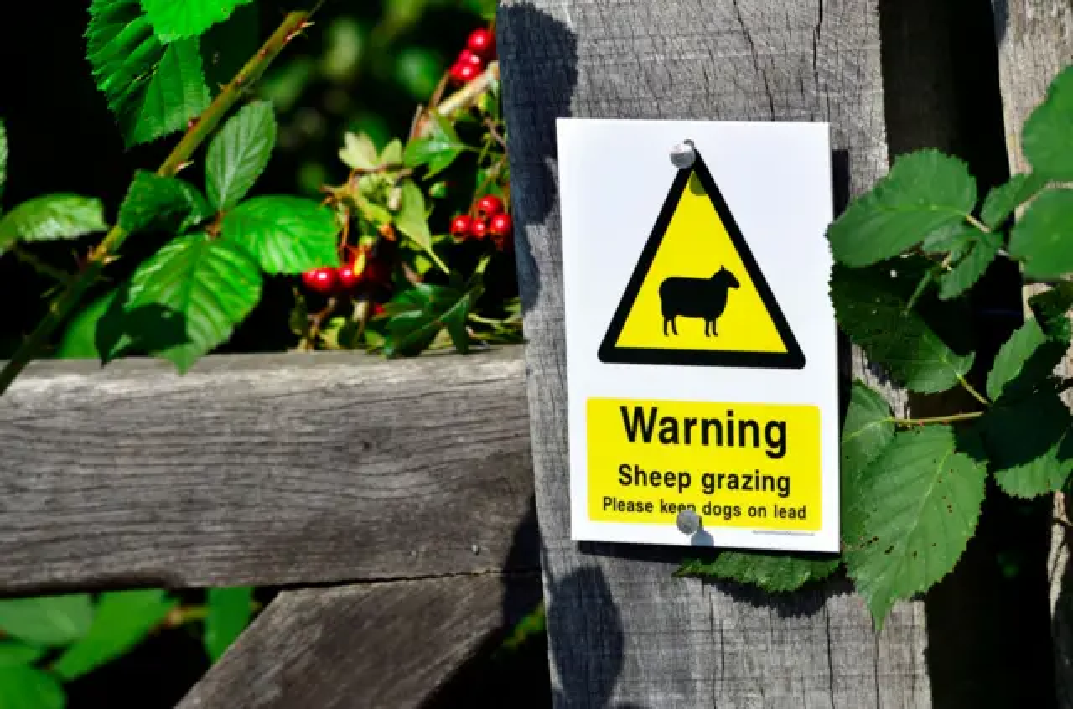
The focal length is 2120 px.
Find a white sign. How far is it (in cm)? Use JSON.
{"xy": [699, 334], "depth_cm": 98.6}
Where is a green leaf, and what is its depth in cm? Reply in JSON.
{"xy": [911, 517], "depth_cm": 95.1}
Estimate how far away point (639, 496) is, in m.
1.023
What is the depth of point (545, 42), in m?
1.009
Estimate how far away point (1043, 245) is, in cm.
80.6
